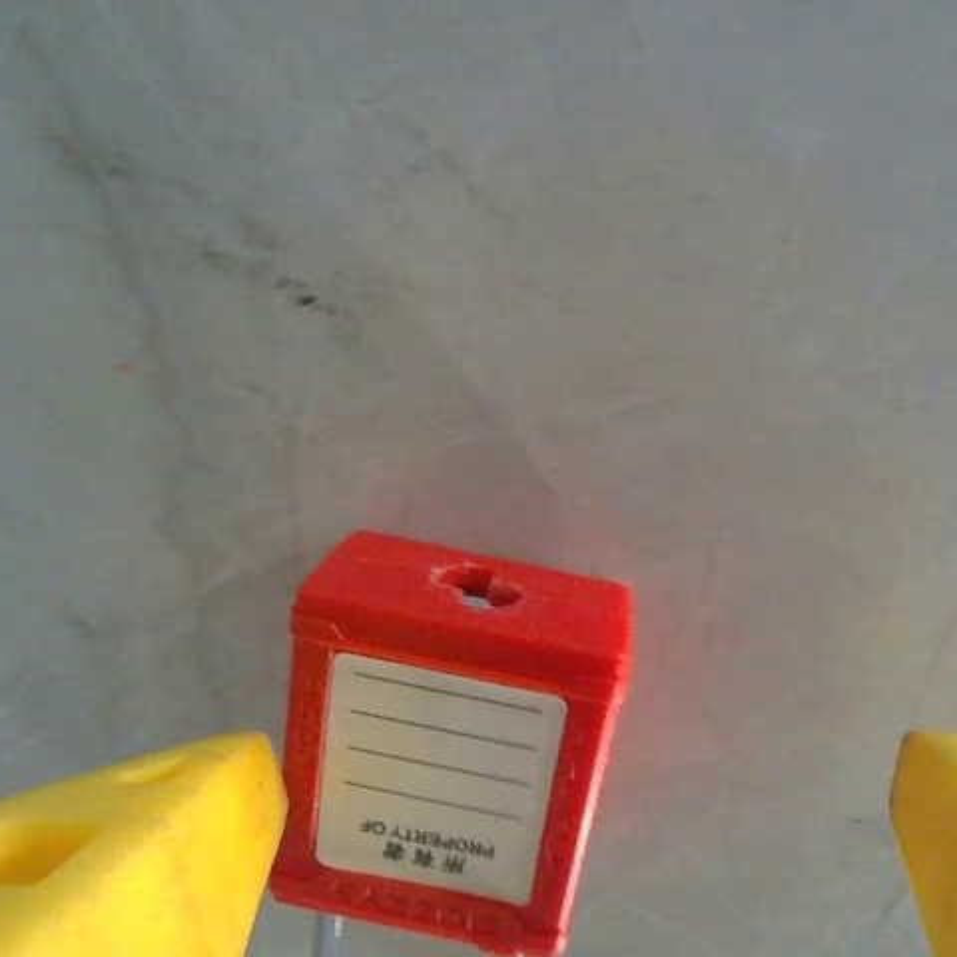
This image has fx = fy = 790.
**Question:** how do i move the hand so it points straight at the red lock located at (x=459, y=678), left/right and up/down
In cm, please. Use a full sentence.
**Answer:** You point straight at the red lock located at (x=459, y=678) after moving 1.4 cm left and 1.3 cm up.

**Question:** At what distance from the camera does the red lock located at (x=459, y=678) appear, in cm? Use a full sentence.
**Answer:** The depth at the red lock located at (x=459, y=678) is 8.9 cm.

